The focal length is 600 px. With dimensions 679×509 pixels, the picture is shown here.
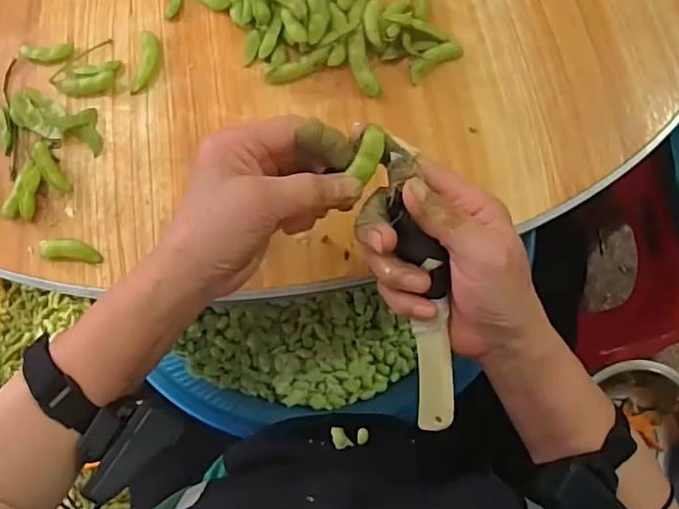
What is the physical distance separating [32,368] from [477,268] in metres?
0.25

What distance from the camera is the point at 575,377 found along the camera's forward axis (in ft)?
1.11

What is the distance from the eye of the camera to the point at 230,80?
42.8cm

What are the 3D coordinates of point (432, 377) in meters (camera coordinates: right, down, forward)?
(0.057, 0.073, 0.352)

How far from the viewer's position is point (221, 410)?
0.51m

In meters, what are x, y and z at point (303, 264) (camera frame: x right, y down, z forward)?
(-0.024, 0.007, 0.397)

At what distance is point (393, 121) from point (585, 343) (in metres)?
0.76

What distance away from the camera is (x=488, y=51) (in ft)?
1.44

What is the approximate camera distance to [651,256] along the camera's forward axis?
74.4 centimetres

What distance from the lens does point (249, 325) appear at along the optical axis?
1.874 feet

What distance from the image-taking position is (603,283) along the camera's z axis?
46.93 inches

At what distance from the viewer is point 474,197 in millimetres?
328

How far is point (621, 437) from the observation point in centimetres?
34.0

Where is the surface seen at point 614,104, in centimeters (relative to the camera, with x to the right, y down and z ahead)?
(22.2, -12.2, 43.3)
